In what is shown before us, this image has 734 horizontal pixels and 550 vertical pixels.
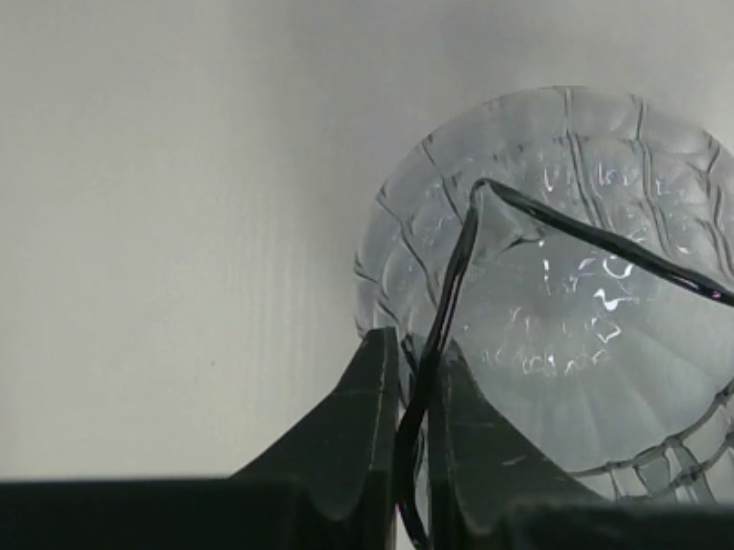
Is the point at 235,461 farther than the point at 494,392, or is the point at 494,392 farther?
the point at 235,461

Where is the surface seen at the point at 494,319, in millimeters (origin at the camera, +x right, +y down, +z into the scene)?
(27, 9, 147)

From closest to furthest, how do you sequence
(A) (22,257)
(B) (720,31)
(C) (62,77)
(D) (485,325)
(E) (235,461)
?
1. (D) (485,325)
2. (B) (720,31)
3. (C) (62,77)
4. (A) (22,257)
5. (E) (235,461)

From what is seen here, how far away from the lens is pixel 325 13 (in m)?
0.222

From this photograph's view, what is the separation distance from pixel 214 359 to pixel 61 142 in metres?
0.093

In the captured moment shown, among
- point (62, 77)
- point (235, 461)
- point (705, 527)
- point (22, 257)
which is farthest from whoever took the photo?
point (235, 461)

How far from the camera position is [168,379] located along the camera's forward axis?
27.7cm

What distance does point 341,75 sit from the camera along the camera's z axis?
0.228 meters

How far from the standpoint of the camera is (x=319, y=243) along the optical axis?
0.820 feet

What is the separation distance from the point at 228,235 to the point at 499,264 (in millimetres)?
130

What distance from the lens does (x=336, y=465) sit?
0.082 meters

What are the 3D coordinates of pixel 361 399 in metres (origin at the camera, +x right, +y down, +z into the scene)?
(-0.001, 0.018, 0.106)

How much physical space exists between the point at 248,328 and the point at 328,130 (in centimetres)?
8.0

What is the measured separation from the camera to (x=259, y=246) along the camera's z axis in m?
0.253

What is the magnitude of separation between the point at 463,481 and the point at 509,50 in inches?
6.87

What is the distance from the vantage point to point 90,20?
0.231 metres

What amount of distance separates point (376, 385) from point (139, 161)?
0.166 metres

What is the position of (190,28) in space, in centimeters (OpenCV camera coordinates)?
(-5.6, -7.9, 22.8)

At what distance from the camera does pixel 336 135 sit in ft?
0.773

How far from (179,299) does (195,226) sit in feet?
0.097

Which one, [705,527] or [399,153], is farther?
[399,153]

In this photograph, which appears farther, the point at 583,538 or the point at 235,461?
the point at 235,461

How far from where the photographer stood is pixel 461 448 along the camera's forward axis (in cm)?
8.7
